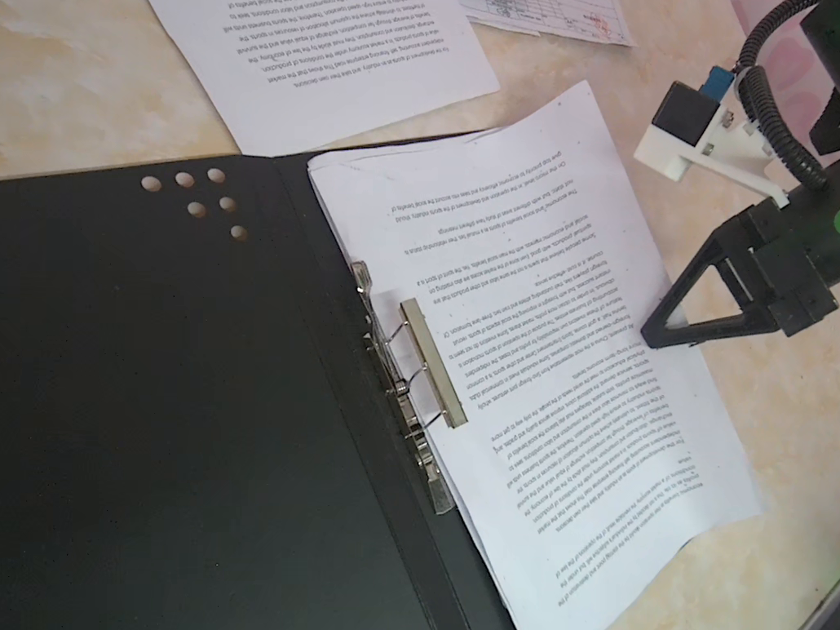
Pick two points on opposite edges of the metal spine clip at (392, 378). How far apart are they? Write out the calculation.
Actual size ≈ 13.4 cm
Opposite edges: (351, 265), (442, 513)
Size in pixels = √((442 - 351)² + (513 - 265)²) = 264 px
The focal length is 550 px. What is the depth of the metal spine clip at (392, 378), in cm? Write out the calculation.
Distance from the camera = focal length × actual size / size in pixels = 550 × 13.4 / 264 = 27.9 cm
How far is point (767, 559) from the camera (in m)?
0.427
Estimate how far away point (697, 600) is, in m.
0.378
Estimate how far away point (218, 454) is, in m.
0.245
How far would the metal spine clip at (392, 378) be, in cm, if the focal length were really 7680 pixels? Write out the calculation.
Distance from the camera = focal length × actual size / size in pixels = 7680 × 13.4 / 264 = 389.8 cm
